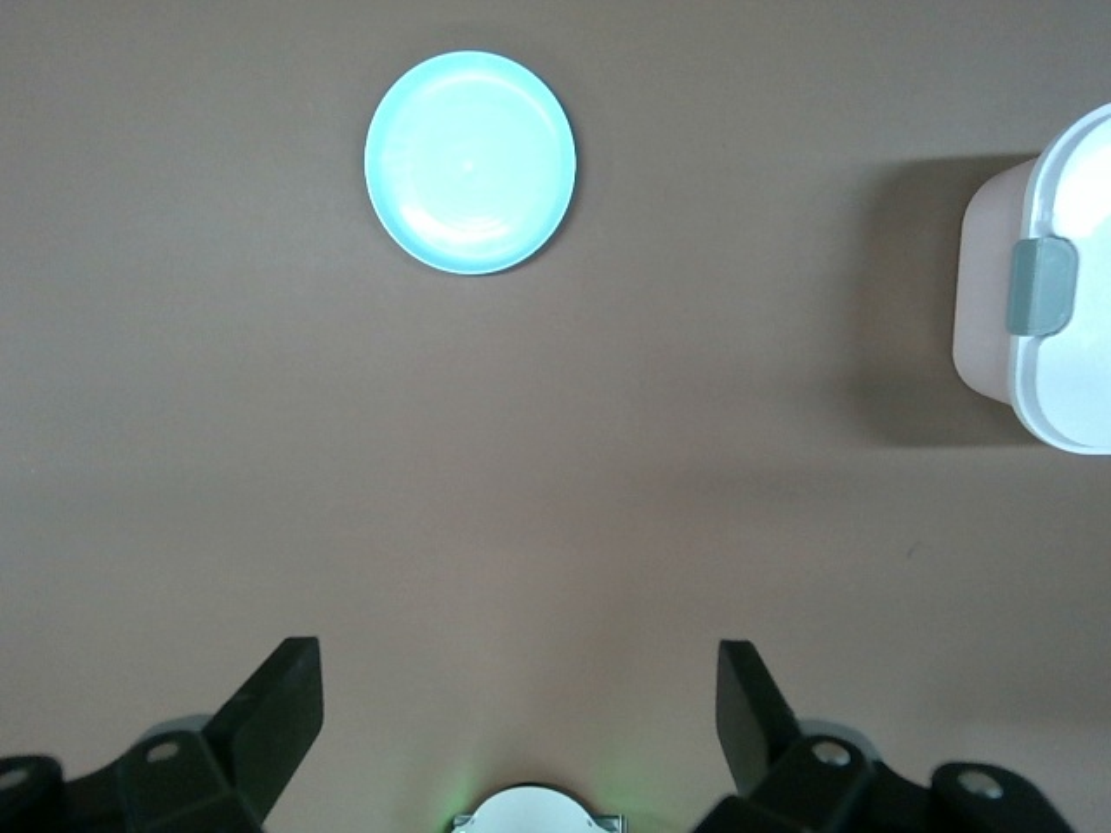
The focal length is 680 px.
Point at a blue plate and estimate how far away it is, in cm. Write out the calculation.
Position in the image: (469, 139)
Opposite edges: (470, 52), (470, 273)
Size in the image = 273 − 52 = 221 px
Actual size ≈ 18.5 cm
Distance from the camera = focal length × actual size ÷ size in the image = 680 × 18.5 ÷ 221 = 56.9 cm
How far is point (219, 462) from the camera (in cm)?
66.4
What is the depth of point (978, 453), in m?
0.628
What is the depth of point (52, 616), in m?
0.705
